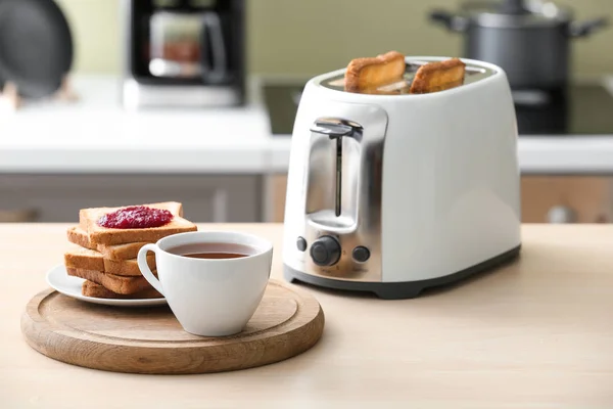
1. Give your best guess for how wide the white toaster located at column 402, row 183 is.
22 centimetres
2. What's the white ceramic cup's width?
10 centimetres
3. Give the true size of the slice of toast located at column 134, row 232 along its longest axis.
10 centimetres
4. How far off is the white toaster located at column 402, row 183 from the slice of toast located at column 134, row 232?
25 centimetres
